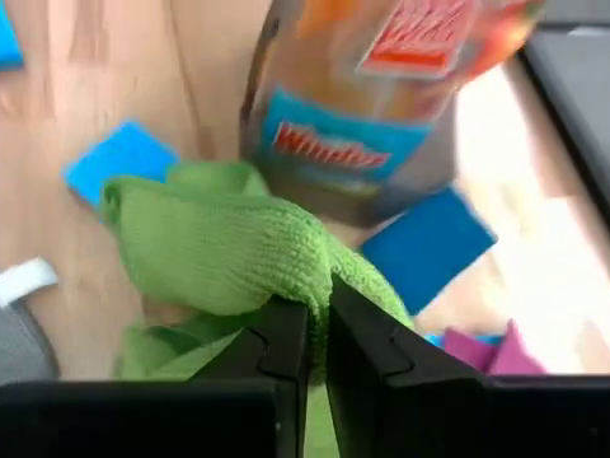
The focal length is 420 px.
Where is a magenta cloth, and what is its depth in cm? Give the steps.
Position in the image: (464, 347)
Opposite edges: (444, 337), (491, 360)
Apparent size = √((491 − 444)² + (360 − 337)²) = 52 px
Real size ≈ 3.4 cm
Distance from the camera = focal length × real size ÷ apparent size = 420 × 3.4 ÷ 52 = 27.5 cm
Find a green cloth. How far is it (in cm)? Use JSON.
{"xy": [189, 237], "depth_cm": 13.0}
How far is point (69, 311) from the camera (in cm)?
26.0
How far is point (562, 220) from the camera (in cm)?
37.1
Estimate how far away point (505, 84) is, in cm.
42.6
